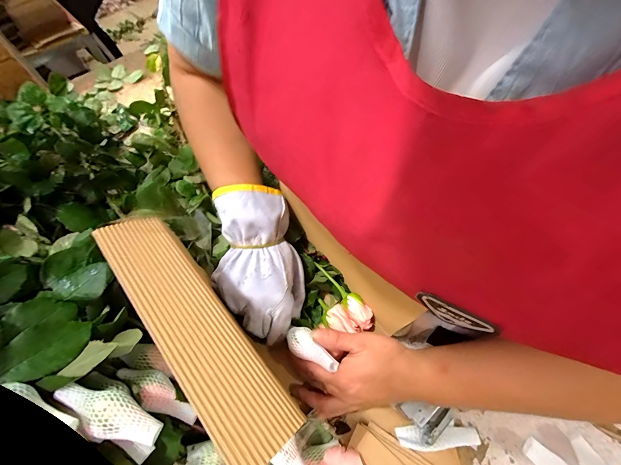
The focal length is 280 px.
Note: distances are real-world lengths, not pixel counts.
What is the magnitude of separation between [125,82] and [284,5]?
0.775 meters

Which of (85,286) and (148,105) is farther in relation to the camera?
(148,105)

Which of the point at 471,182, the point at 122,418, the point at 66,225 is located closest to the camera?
the point at 471,182

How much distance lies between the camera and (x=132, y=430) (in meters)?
0.209

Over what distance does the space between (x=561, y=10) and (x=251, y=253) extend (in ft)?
0.958

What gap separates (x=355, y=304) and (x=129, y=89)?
761 mm

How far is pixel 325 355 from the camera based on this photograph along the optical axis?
290 millimetres

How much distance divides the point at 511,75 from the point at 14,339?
0.355 meters

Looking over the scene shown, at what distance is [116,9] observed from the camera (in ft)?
6.740

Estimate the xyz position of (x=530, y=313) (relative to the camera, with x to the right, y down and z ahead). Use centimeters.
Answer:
(11.0, 4.1, 14.1)

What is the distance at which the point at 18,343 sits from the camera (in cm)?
22.1

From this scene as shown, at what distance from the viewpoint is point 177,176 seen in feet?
1.642

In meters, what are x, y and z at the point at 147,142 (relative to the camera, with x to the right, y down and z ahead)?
(-0.309, -0.172, 0.537)

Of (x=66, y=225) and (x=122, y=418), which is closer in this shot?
(x=122, y=418)

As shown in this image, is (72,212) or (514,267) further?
(72,212)

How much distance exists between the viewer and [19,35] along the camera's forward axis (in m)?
0.782

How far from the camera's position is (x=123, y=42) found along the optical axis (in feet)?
6.661

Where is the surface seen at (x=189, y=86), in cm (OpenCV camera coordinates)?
(-12.6, -15.2, 29.3)

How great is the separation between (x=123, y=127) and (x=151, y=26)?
88.43 inches

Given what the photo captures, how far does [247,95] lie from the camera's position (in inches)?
7.41

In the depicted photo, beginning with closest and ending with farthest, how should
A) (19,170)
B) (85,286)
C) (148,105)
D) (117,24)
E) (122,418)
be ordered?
(122,418), (85,286), (19,170), (148,105), (117,24)

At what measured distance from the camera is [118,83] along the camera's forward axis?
0.710 metres

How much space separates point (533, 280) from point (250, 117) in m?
0.188
